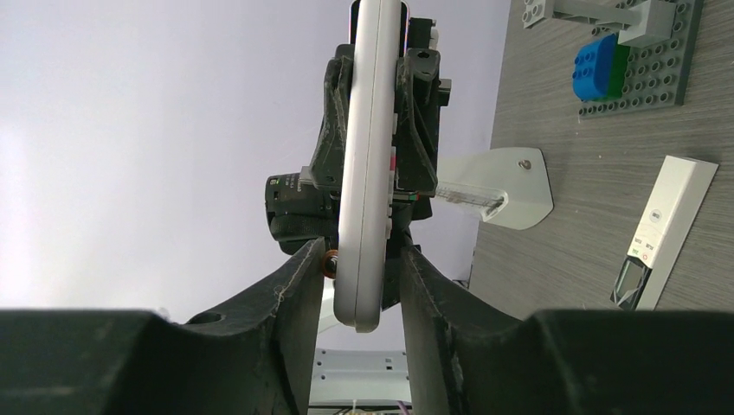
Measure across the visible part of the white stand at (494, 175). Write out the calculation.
Physical span ≈ 11.3 cm
Opposite edges: (494, 149), (494, 224)
Span in the image = 224 - 149 = 75 px
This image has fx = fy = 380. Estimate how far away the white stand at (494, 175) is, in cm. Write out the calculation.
Depth = focal length * physical span / span in the image = 380 * 11.3 / 75 = 57.3 cm
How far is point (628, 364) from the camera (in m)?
0.03
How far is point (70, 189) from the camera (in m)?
0.71
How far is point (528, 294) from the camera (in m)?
0.56
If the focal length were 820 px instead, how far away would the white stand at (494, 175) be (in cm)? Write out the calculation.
Depth = focal length * physical span / span in the image = 820 * 11.3 / 75 = 123.5 cm
